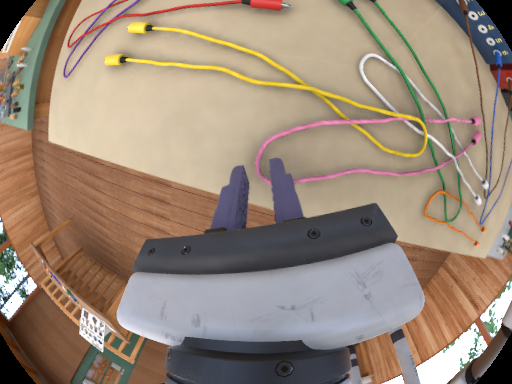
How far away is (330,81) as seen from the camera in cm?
13.5

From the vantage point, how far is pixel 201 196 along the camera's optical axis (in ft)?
3.681

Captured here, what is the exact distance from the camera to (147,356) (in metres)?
1.571

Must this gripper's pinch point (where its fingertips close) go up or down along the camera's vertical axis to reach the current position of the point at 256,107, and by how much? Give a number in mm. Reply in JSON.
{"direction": "up", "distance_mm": 61}

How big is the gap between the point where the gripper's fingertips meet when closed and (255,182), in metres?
0.027

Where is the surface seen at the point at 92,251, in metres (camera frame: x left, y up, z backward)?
(2.239, -0.815, -1.567)

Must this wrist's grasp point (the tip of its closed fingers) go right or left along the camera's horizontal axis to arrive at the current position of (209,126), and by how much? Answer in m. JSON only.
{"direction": "left", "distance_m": 0.048}

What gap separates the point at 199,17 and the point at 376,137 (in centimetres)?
23.0

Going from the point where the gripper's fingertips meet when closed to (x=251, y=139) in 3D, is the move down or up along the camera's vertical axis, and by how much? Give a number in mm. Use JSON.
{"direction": "up", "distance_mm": 32}

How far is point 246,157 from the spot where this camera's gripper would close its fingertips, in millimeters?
26

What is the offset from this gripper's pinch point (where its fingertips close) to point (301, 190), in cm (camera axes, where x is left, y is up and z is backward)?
(-4.4, -1.6, -2.5)

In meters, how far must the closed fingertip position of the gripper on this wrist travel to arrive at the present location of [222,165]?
0.043

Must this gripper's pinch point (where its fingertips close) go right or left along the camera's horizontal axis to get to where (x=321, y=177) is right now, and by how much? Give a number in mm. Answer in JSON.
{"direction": "right", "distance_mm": 63}

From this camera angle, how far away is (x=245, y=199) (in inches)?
5.10

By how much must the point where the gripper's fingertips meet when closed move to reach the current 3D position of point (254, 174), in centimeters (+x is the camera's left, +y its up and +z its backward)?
(0.4, 0.0, -2.3)

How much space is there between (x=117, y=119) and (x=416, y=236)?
0.457m

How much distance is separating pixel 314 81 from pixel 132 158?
0.220 meters

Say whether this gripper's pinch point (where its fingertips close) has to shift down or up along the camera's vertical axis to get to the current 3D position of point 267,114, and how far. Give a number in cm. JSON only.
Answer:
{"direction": "up", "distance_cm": 5.4}

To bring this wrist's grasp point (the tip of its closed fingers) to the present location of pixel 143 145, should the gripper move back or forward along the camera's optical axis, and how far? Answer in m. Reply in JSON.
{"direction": "forward", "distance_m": 0.019}

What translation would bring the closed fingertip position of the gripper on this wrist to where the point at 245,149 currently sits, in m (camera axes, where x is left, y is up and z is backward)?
(0.013, 0.023, -0.014)
